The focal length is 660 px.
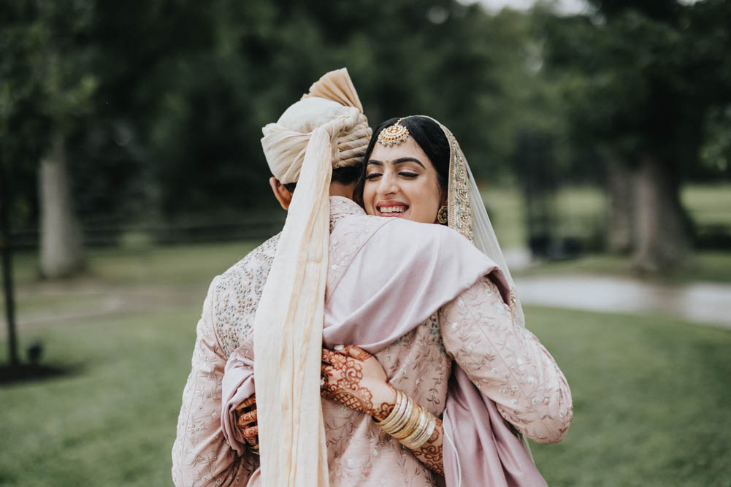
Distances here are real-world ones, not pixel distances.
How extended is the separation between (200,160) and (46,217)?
366 inches

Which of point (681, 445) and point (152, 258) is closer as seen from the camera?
point (681, 445)

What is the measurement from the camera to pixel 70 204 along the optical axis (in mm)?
16094

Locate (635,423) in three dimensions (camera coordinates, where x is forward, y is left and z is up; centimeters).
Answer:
(556, -228, -152)

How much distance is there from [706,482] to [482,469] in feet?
11.8

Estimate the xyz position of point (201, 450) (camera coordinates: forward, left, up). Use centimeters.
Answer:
(177, 44, -56)

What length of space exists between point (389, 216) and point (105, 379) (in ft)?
20.9

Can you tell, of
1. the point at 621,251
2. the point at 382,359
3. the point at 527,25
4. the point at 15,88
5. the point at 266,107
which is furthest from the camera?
the point at 266,107

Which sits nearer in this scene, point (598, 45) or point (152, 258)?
point (598, 45)

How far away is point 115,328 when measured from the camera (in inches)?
396

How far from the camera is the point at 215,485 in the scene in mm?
1826

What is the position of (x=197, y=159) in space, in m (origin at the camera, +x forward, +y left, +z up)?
(24.64, 6.29, 3.15)

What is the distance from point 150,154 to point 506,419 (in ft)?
82.1

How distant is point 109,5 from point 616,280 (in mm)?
12872

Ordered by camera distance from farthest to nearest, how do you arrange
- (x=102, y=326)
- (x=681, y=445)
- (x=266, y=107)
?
1. (x=266, y=107)
2. (x=102, y=326)
3. (x=681, y=445)

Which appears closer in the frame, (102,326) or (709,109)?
(709,109)

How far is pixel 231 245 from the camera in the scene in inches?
940

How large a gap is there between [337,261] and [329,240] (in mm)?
68

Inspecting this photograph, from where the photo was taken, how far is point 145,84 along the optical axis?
17.9 m

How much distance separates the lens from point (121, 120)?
78.3 ft

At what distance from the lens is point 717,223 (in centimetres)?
2102

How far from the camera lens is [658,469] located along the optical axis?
185 inches

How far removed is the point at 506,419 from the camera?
1.59m
